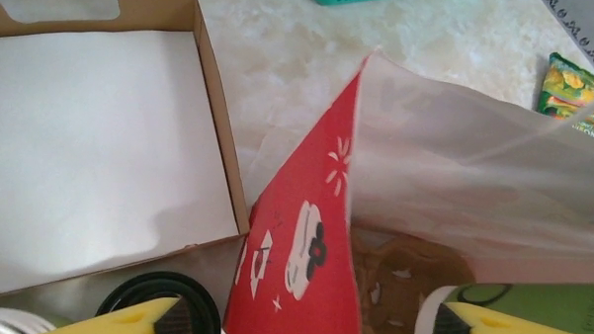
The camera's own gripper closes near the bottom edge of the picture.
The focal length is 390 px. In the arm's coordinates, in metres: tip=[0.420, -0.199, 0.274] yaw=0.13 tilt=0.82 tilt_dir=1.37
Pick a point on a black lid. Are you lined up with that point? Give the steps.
Black lid: pixel (145, 288)
Where the gripper would land if lowered vertically: (215, 306)
Offset right in the image ≈ -0.050 m
Offset up in the image ≈ 0.013 m
Image right, in the arm's axes = (cos(yaw), sin(yaw)) = (cos(0.13), sin(0.13)) = (0.992, 0.130)
Image up, in the arm's axes = (-sin(yaw), cos(yaw)) = (-0.130, 0.992)
Move = offset right · image right + offset up · image up = -0.050 · (0.992, 0.130) + 0.013 · (-0.130, 0.992) = (-0.051, 0.006) m
Target = tip + move = (0.420, -0.199) + (-0.051, 0.006) = (0.369, -0.193) m
Length of the move = √((-0.051)² + 0.006²) = 0.051 m
Lined up (within 0.02 m)? 0.051 ≥ 0.02, so no
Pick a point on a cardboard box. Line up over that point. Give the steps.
Cardboard box: pixel (174, 14)
Where the gripper would land if lowered vertically: (215, 306)
Offset right in the image ≈ -0.055 m
Offset up in the image ≈ 0.243 m
Image right, in the arm's axes = (cos(yaw), sin(yaw)) = (cos(0.13), sin(0.13)) = (0.992, 0.130)
Image up, in the arm's axes = (-sin(yaw), cos(yaw)) = (-0.130, 0.992)
Move = offset right · image right + offset up · image up = -0.055 · (0.992, 0.130) + 0.243 · (-0.130, 0.992) = (-0.086, 0.234) m
Target = tip + move = (0.420, -0.199) + (-0.086, 0.234) = (0.334, 0.035) m
Length of the move = √((-0.086)² + 0.234²) = 0.249 m
Lined up to begin with (within 0.02 m)? 0.249 ≥ 0.02, so no
